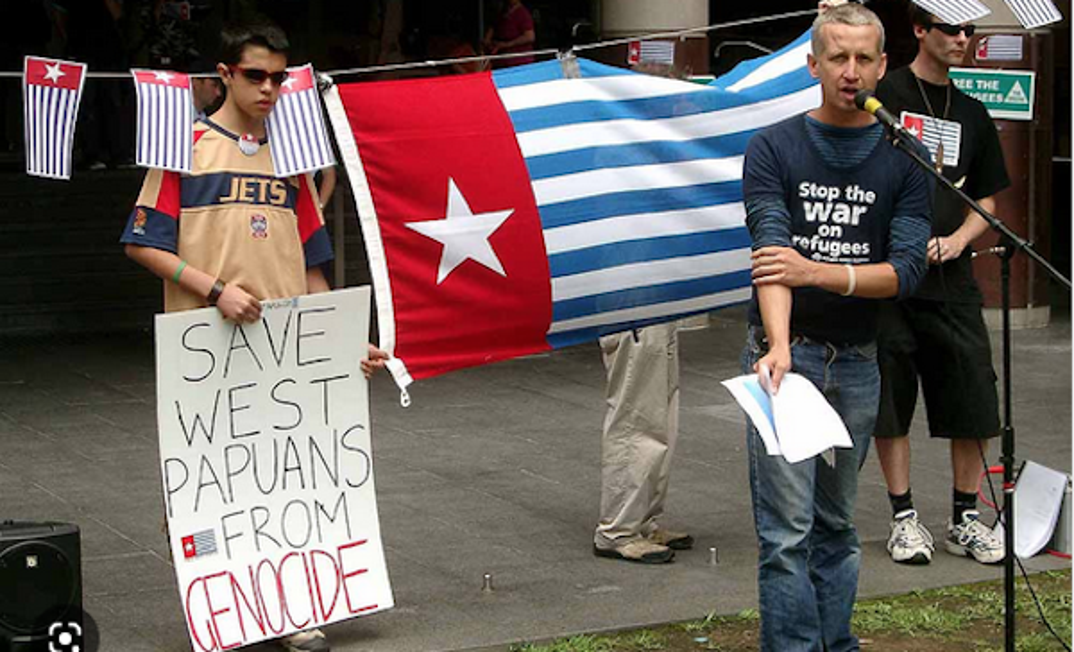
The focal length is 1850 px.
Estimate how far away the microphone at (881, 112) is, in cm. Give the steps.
Edges: (856, 93), (909, 134)
Actual size parallel to the image plane: about 18.3 cm
Size in the image = sqrt((909 - 856)^2 + (134 - 93)^2) = 67 px
Depth = focal length * actual size / size in the image = 1850 * 18.3 / 67 = 505.3 cm
